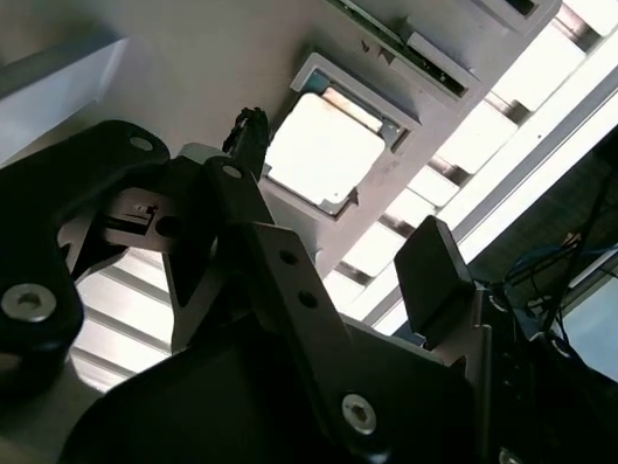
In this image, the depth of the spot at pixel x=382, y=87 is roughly 20 centimeters.
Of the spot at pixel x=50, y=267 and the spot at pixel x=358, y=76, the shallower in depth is the spot at pixel x=50, y=267.
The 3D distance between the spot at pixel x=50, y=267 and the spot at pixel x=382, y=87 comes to 16 centimeters.
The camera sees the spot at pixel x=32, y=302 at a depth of 6 centimeters.
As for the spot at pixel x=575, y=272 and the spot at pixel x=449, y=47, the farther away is the spot at pixel x=575, y=272.
